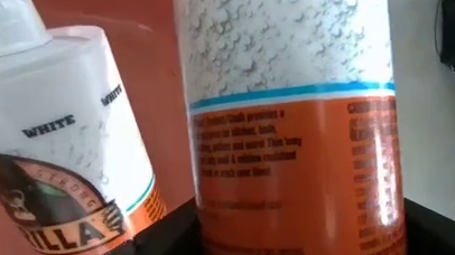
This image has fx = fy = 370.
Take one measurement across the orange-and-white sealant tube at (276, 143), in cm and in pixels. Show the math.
True size ≈ 4.5 cm
Edge pixels: (191, 151), (397, 134)
Size in the image = √((397 - 191)² + (151 - 134)²) = 207 px
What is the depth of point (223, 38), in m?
0.07
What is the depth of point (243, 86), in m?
0.07
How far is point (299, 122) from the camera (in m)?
0.07
